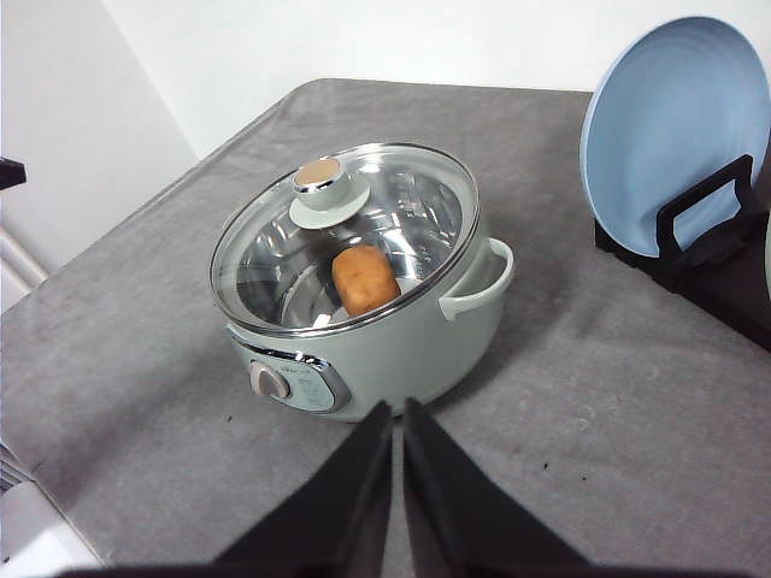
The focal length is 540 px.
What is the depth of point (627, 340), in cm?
46.8
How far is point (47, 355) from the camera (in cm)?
68.9
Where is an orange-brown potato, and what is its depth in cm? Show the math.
Pixel: (363, 276)
Edges: (337, 288), (390, 266)
Apparent size = sqrt((390 - 337)^2 + (288 - 266)^2) = 57 px
Physical size ≈ 5.0 cm
Depth = focal length * physical size / apparent size = 540 * 5.0 / 57 = 47.4 cm
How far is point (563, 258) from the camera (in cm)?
55.7
